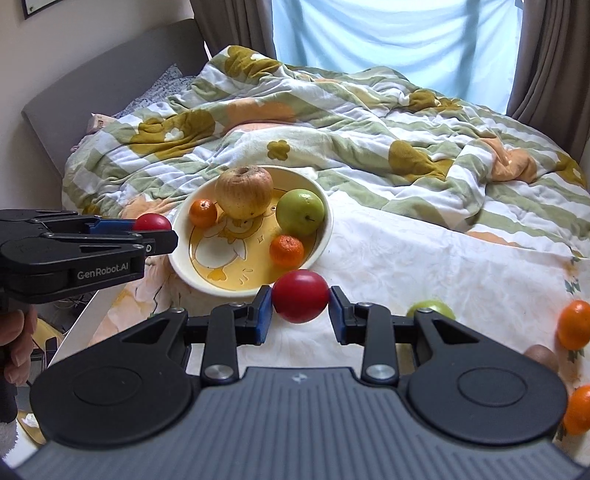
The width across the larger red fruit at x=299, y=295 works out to 2.8cm.
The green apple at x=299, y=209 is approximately 5.3cm in width.
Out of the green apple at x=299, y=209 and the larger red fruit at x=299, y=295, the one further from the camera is the green apple.
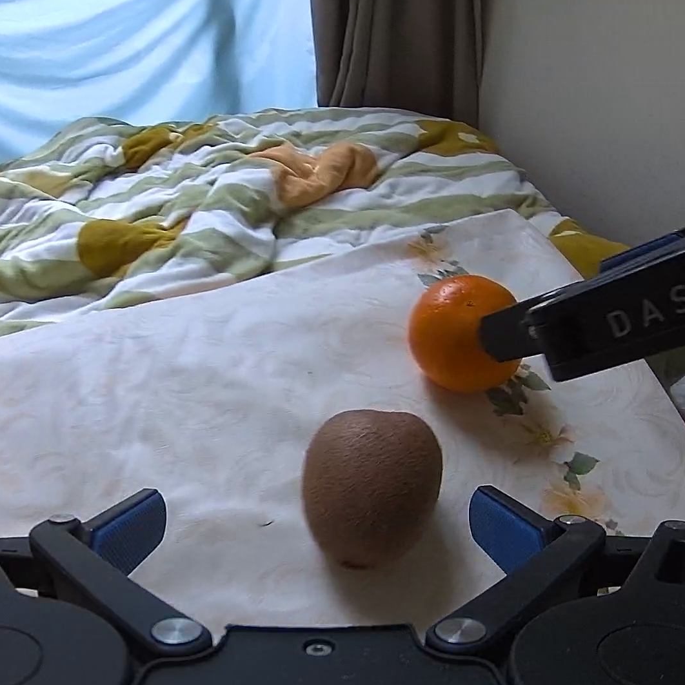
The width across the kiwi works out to 4.9cm.
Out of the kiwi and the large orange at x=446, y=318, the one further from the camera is the large orange.
